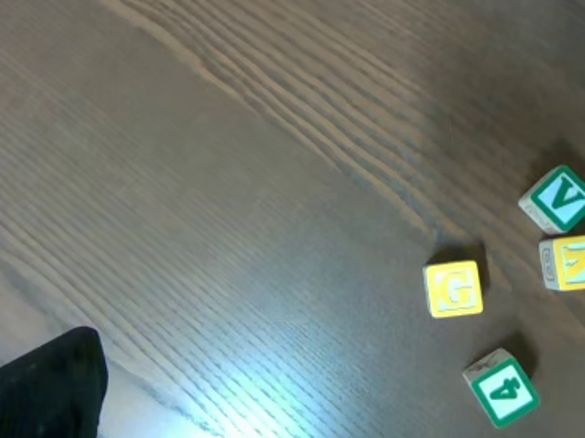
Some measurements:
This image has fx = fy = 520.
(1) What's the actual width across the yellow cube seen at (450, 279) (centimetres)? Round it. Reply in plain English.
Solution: In reality, the yellow cube seen at (450, 279) is 3 cm wide.
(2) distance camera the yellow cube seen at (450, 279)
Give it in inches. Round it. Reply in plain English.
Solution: The estimated depth of the yellow cube seen at (450, 279) from the camera is 12 in.
